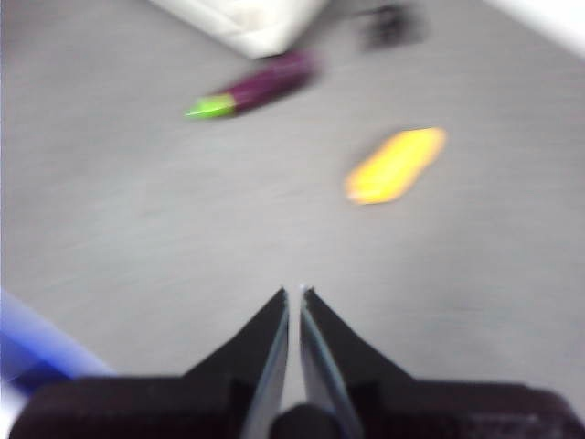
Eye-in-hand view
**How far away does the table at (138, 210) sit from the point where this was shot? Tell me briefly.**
Approximately 43.8 cm.

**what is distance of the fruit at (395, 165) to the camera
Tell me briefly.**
Looks like 47.8 cm.

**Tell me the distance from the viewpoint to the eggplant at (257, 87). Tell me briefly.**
It's about 49.6 cm away.

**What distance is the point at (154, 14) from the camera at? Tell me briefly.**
55.1 cm, roughly.

